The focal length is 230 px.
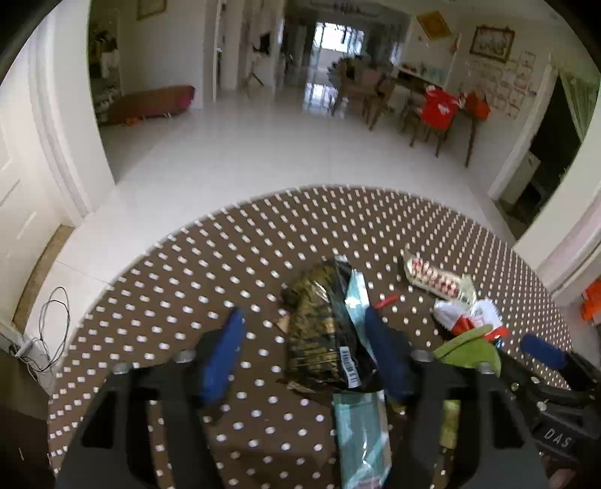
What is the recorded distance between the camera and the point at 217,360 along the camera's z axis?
0.073 m

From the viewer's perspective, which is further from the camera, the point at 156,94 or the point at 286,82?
the point at 286,82

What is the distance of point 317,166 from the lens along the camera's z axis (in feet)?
5.201

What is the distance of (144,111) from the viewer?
191.0 centimetres

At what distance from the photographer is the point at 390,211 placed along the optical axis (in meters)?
0.200

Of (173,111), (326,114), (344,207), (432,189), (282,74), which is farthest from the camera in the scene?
(282,74)

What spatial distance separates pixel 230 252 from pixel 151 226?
1.174 m

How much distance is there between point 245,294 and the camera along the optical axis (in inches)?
5.34

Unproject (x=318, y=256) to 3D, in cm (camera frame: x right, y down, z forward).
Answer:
(1.1, 0.3, 15.8)

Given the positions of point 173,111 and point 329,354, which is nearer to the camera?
point 329,354

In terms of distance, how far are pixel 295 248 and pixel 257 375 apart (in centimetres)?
8.8

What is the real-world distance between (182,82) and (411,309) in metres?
3.174

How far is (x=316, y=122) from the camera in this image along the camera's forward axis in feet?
7.260

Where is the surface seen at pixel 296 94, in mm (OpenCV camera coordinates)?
(-99, -2401, 2974)

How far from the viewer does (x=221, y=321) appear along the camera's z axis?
121 mm

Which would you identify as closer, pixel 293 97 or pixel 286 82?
pixel 293 97

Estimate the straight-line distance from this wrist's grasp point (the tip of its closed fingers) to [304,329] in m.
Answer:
0.020

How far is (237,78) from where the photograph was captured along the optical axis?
2.868m

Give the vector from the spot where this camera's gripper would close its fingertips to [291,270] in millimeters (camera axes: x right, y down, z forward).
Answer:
(-7, -23, 18)

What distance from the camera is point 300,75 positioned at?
354.6cm

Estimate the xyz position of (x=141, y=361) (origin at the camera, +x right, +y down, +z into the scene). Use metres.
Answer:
(-0.091, 0.062, 0.096)

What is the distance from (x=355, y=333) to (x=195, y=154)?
1.820 m

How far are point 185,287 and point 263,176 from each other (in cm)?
139.4

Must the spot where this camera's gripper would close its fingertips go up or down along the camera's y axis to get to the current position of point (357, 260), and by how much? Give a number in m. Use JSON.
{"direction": "up", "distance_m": 0.029}

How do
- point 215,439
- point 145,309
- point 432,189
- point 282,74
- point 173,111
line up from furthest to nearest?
point 282,74, point 173,111, point 432,189, point 145,309, point 215,439

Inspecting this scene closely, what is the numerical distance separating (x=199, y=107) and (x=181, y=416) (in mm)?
3137

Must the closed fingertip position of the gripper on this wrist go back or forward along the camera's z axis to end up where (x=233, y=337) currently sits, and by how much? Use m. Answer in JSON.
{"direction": "back", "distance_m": 0.040}
